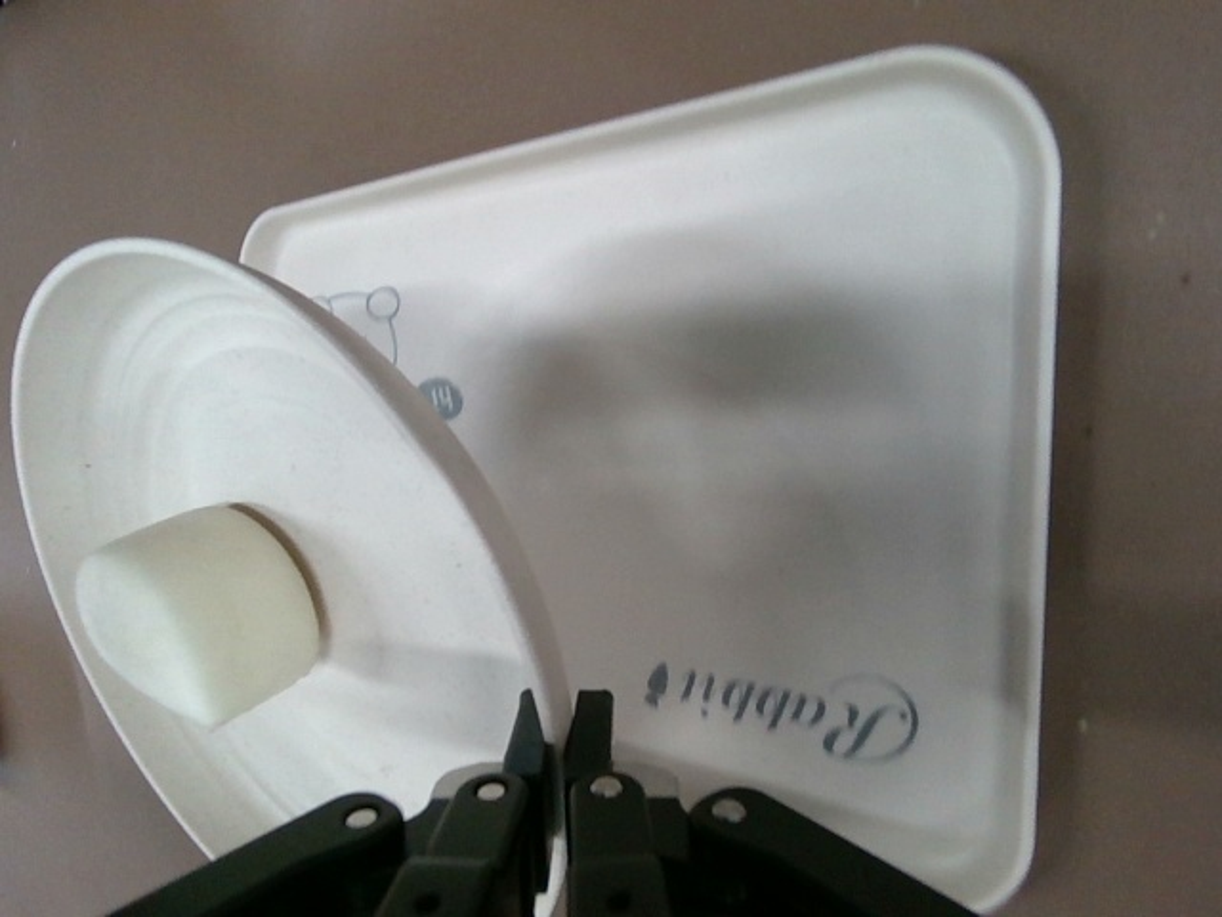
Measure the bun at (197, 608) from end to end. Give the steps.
Actual size: about 5.1 cm
Edges: (156, 524), (248, 709)
Size in pixels = sqrt((248 - 156)^2 + (709 - 524)^2) = 207 px
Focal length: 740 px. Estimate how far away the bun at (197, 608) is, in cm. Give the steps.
Distance from the camera = focal length * actual size / size in pixels = 740 * 5.1 / 207 = 18.2 cm
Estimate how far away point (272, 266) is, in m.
0.315
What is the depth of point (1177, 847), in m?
0.175
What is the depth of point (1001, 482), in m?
0.178
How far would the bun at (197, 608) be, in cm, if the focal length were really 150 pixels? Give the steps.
Distance from the camera = focal length * actual size / size in pixels = 150 * 5.1 / 207 = 3.7 cm
